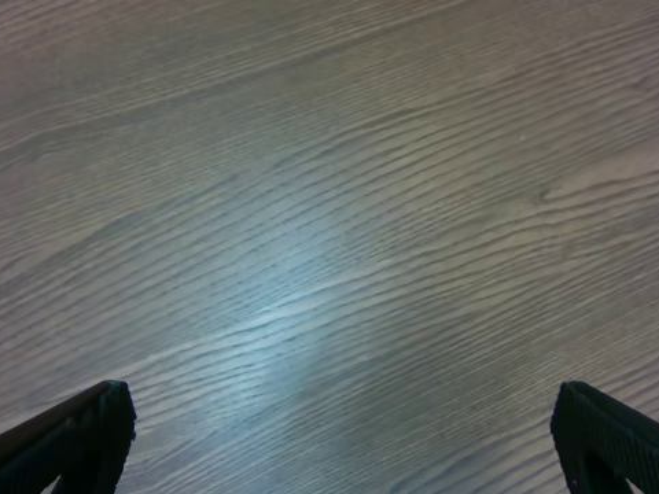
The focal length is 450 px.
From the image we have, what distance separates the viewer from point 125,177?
1.277ft

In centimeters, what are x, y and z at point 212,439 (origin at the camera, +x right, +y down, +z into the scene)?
(-9.1, 15.0, 34.8)

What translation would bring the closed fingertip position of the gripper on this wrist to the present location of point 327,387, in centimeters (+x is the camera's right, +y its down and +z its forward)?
(-0.2, 7.8, 26.2)

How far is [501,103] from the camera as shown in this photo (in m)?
0.410

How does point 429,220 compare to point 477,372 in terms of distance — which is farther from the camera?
point 429,220

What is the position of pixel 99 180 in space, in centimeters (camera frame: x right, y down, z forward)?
(-20.0, -5.8, 38.8)

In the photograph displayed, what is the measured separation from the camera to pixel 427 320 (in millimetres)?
369

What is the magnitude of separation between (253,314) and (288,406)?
0.078 m

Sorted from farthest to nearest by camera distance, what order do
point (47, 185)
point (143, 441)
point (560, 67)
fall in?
point (560, 67)
point (47, 185)
point (143, 441)

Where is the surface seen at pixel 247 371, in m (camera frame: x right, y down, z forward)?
(-0.065, 0.100, 0.358)

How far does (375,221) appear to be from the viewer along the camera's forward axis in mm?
385

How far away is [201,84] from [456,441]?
1.240ft

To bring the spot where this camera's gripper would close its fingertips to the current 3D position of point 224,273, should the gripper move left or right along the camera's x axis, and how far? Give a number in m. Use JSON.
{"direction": "left", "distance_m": 0.088}

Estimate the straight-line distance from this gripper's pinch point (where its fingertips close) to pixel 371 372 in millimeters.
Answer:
275

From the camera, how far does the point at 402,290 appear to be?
1.225 ft

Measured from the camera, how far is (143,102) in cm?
40.4

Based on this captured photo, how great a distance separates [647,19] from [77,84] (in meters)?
0.551

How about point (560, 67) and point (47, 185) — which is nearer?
point (47, 185)

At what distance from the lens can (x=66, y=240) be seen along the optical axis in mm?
377

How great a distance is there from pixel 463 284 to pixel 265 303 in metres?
0.167

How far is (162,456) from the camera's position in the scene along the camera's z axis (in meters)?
0.345

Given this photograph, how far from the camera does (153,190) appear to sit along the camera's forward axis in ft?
1.270

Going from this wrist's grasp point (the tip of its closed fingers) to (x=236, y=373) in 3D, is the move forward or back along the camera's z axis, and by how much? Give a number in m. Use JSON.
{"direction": "forward", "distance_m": 0.263}

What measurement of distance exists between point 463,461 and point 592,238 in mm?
220

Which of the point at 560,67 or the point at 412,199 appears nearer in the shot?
the point at 412,199

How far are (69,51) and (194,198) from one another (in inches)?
7.45

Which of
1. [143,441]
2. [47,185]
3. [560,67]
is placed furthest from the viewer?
[560,67]
